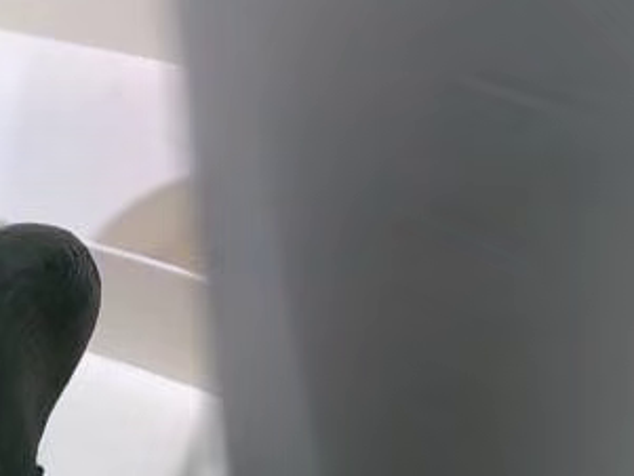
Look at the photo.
**Question:** Determine whether the spot at pixel [3, 331] is positioned farther from the camera than the spot at pixel [57, 392]. Yes or no?
**Answer:** No.

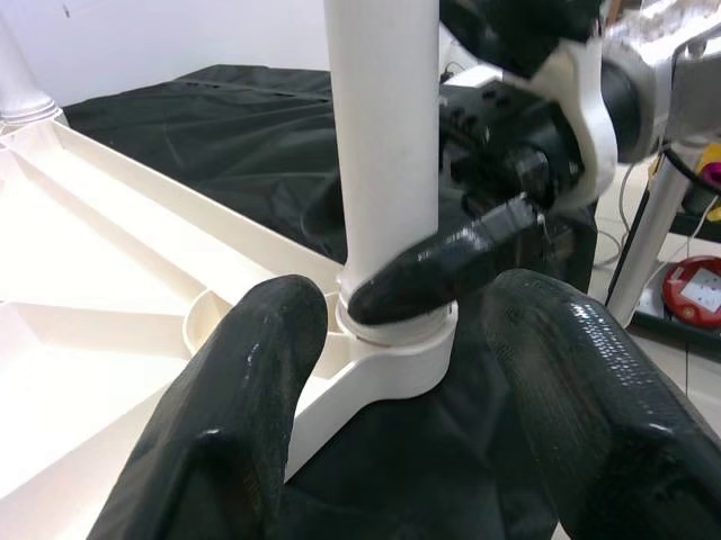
**Question:** Determine whether the near-corner leg located at [383, 134] is positioned farther from the camera than the spot at pixel [551, 412]. Yes or no?
**Answer:** Yes.

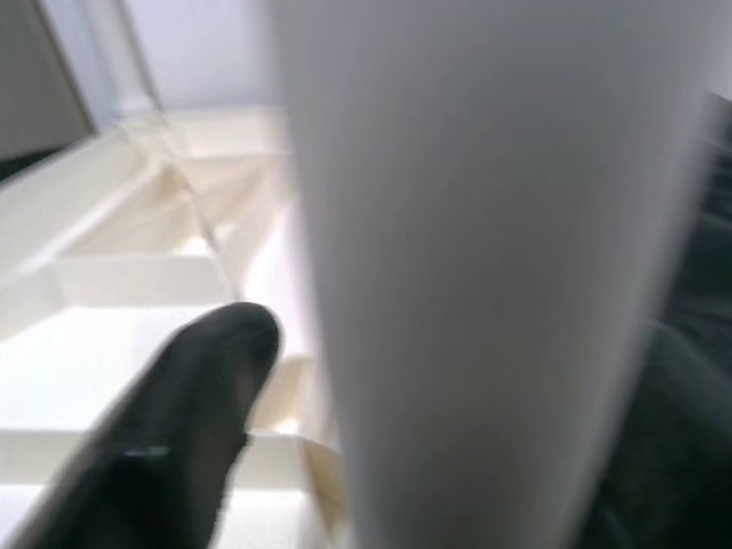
**Question:** Determine whether the leg located at [480, 230] is positioned farther from the camera than the spot at pixel [143, 124]. Yes or no?
**Answer:** No.

